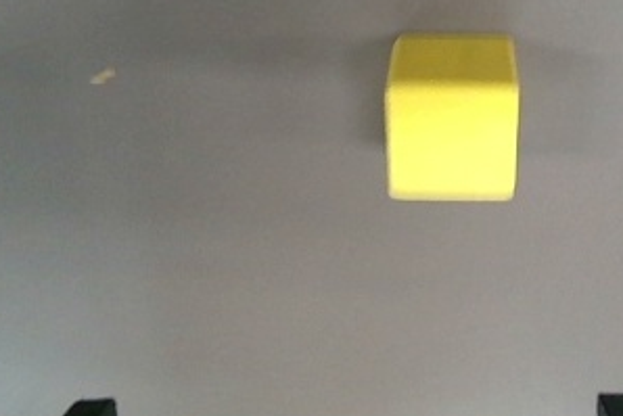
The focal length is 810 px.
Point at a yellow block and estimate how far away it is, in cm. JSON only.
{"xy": [452, 93], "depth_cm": 30.0}
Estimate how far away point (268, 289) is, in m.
0.422
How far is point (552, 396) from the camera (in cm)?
44.5
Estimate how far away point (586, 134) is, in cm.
36.5
